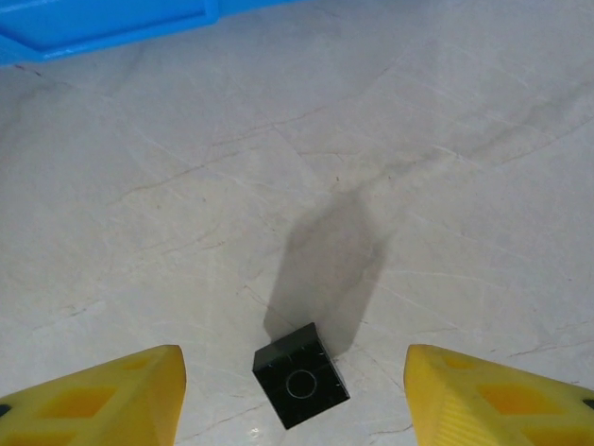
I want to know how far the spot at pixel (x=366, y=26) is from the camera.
16.8 cm or so.
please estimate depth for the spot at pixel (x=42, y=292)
Around 17.2 cm.
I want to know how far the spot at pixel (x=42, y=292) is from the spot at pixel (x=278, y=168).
Looks like 12.6 cm.
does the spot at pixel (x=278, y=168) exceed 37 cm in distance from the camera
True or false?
False.
